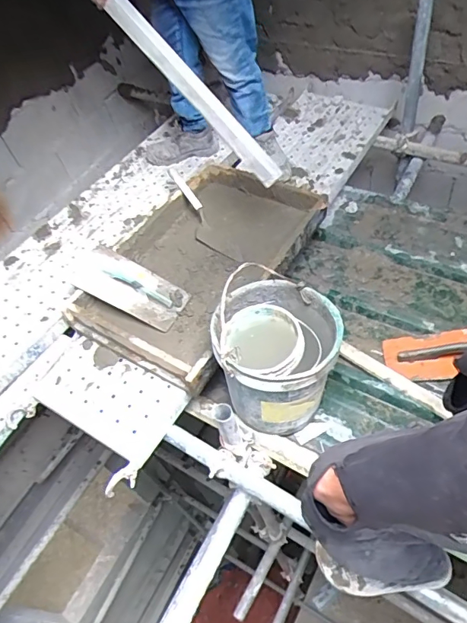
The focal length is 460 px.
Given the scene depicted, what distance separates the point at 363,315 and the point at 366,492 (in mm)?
961

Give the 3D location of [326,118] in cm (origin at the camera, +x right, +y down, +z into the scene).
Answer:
(40.9, -84.7, 202.7)

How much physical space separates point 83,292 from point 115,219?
0.478m

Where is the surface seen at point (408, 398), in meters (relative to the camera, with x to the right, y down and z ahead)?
(0.486, 0.243, 1.285)

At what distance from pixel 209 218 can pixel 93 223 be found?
18.73 inches

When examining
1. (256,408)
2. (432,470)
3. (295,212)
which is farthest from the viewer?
(295,212)

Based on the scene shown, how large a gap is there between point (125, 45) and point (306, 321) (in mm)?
2053

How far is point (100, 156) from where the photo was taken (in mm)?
2624

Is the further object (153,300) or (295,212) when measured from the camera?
(295,212)

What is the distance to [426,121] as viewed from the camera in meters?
2.078

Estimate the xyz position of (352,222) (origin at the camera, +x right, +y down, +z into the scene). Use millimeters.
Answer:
(454, -338, 1759)

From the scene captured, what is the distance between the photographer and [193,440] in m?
1.233

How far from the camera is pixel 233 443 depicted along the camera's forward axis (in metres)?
1.214

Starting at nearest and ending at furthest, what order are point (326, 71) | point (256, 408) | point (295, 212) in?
1. point (256, 408)
2. point (295, 212)
3. point (326, 71)

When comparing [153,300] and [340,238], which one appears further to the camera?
[340,238]

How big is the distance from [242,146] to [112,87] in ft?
5.292

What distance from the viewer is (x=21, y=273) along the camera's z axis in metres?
1.661

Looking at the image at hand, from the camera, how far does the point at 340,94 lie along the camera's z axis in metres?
2.150

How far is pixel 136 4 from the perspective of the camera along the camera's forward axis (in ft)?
4.433

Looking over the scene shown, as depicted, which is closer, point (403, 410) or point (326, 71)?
point (403, 410)

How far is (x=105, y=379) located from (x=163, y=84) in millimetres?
1828

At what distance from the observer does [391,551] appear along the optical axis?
2.361 feet

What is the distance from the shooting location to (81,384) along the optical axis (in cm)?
134.4
